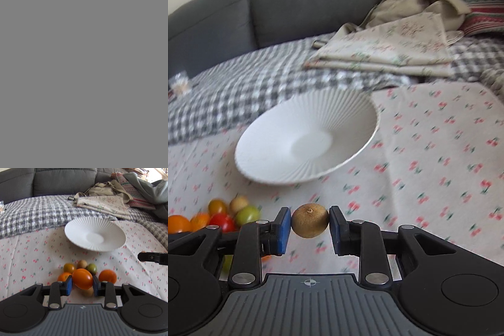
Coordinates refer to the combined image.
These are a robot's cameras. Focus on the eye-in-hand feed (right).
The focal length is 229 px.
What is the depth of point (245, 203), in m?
0.28
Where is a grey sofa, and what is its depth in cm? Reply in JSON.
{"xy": [280, 1], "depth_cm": 76.4}
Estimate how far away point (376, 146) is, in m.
0.31
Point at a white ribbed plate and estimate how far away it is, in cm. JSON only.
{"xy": [307, 142], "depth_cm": 36.0}
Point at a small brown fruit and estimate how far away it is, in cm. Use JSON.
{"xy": [310, 220], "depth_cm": 12.6}
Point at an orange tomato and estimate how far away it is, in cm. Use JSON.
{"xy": [177, 223], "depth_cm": 19.8}
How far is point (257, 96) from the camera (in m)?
0.47
